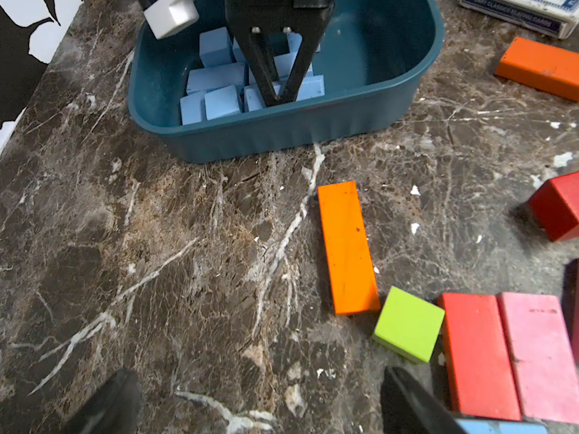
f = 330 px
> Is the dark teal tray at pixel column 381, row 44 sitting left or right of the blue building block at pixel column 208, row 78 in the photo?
right
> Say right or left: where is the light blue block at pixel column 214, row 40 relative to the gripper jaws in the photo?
left
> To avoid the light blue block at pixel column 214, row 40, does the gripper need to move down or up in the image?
down
